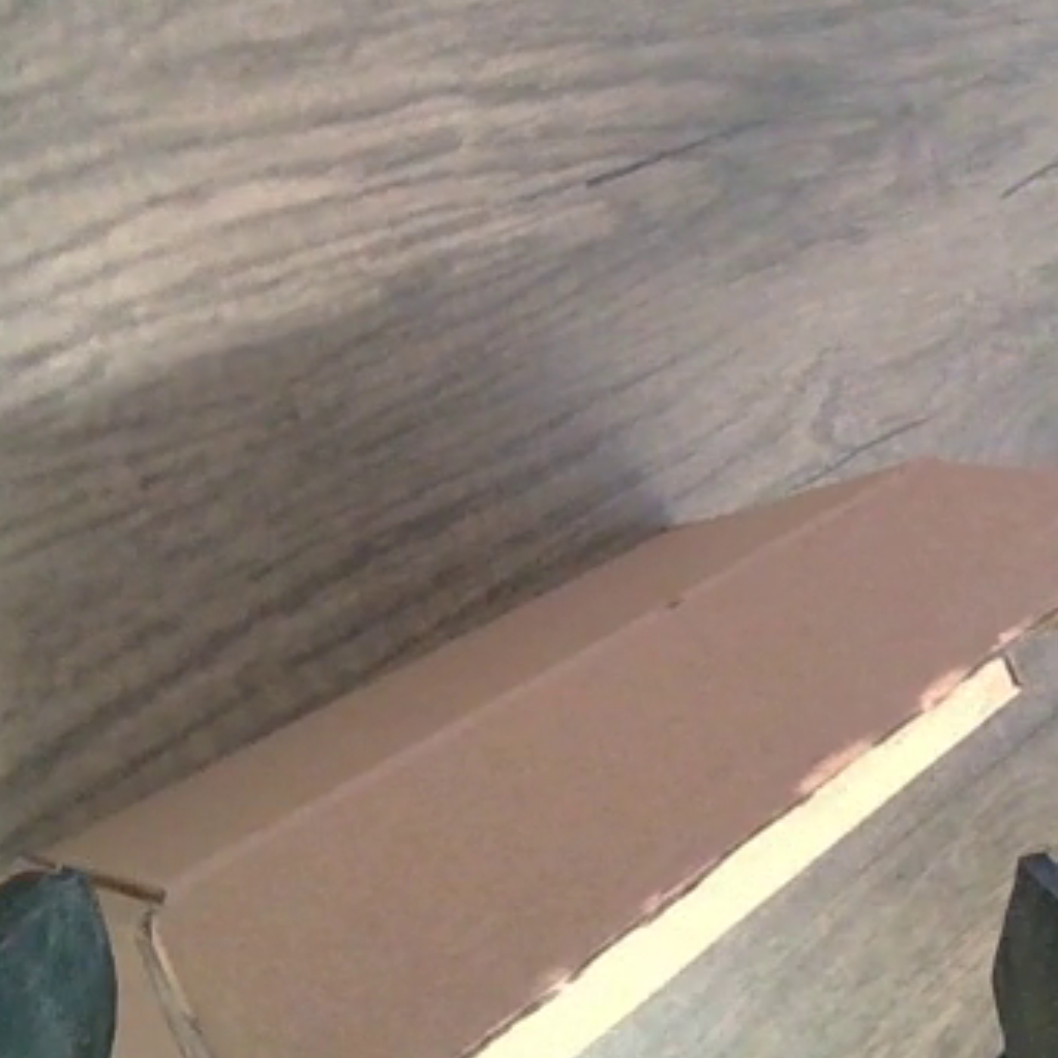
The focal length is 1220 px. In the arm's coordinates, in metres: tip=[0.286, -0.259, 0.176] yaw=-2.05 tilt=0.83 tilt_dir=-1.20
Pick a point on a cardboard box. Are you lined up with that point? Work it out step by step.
Cardboard box: at (395, 910)
Spot straight below the gripper: (172, 828)
Gap right in the image: about 0.015 m
Gap up in the image: about -0.008 m
Image right, in the arm's axes = (cos(yaw), sin(yaw)) = (cos(-2.05), sin(-2.05)) = (-0.461, -0.887)
Image up, in the arm's axes = (-sin(yaw), cos(yaw)) = (0.887, -0.461)
Move = gap right * image right + gap up * image up = 0.015 * (-0.461, -0.887) + (-0.008) * (0.887, -0.461) = (-0.014, -0.010) m
Goal = tip + move = (0.286, -0.259) + (-0.014, -0.010) = (0.272, -0.269) m
Length of the move = sqrt((-0.014)^2 + (-0.010)^2) = 0.017 m
Lined up (within 0.02 m)? 0.017 < 0.02, so yes
